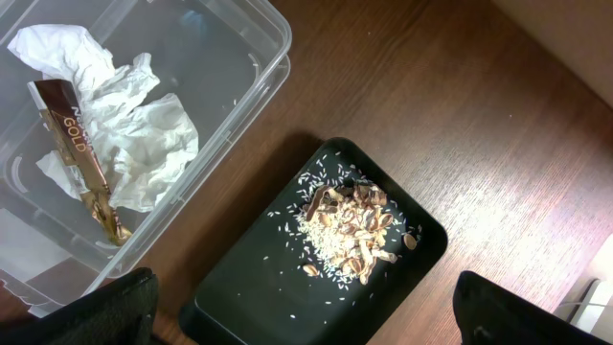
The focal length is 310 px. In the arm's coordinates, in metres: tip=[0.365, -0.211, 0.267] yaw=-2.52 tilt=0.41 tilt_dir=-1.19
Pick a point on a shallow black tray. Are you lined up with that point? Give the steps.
Shallow black tray: at (256, 290)
Spot straight below the gripper: (281, 195)
Offset right in the picture ≈ -0.030 m
Offset up in the picture ≈ -0.115 m
Picture right, in the arm's axes = (cos(yaw), sin(yaw)) = (cos(-2.52), sin(-2.52)) = (-0.813, -0.582)
Picture up, in the arm's axes = (-sin(yaw), cos(yaw)) = (0.582, -0.813)
Move = offset right × picture right + offset up × picture up = -0.030 × (-0.813, -0.582) + (-0.115) × (0.582, -0.813) = (-0.043, 0.111) m
Goal = tip + move = (0.365, -0.211) + (-0.043, 0.111) = (0.322, -0.100) m
Distance to move = √((-0.043)² + 0.111²) = 0.119 m
Lined up (within 0.02 m)? 0.119 ≥ 0.02, so no
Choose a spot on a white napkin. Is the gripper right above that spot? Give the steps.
White napkin: at (144, 137)
Spot straight below the gripper: (281, 195)
Offset right in the picture ≈ -0.145 m
Offset up in the picture ≈ 0.062 m
Picture right, in the arm's axes = (cos(yaw), sin(yaw)) = (cos(-2.52), sin(-2.52)) = (-0.813, -0.582)
Picture up, in the arm's axes = (-sin(yaw), cos(yaw)) = (0.582, -0.813)
Move = offset right × picture right + offset up × picture up = -0.145 × (-0.813, -0.582) + 0.062 × (0.582, -0.813) = (0.154, 0.034) m
Goal = tip + move = (0.365, -0.211) + (0.154, 0.034) = (0.519, -0.177) m
Distance to move = √(0.154² + 0.034²) = 0.158 m
Lined up (within 0.02 m)? 0.158 ≥ 0.02, so no
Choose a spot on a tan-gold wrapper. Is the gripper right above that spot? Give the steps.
Tan-gold wrapper: at (54, 96)
Spot straight below the gripper: (281, 195)
Offset right in the picture ≈ -0.207 m
Offset up in the picture ≈ 0.095 m
Picture right, in the arm's axes = (cos(yaw), sin(yaw)) = (cos(-2.52), sin(-2.52)) = (-0.813, -0.582)
Picture up, in the arm's axes = (-sin(yaw), cos(yaw)) = (0.582, -0.813)
Move = offset right × picture right + offset up × picture up = -0.207 × (-0.813, -0.582) + 0.095 × (0.582, -0.813) = (0.224, 0.043) m
Goal = tip + move = (0.365, -0.211) + (0.224, 0.043) = (0.589, -0.168) m
Distance to move = √(0.224² + 0.043²) = 0.228 m
Lined up (within 0.02 m)? 0.228 ≥ 0.02, so no
